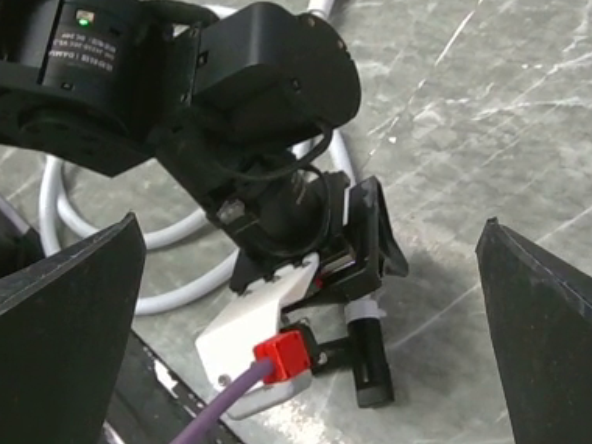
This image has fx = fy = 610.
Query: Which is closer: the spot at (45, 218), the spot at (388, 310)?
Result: spot at (388, 310)
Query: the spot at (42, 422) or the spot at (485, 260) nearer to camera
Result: spot at (42, 422)
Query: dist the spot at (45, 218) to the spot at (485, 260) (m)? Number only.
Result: 0.541
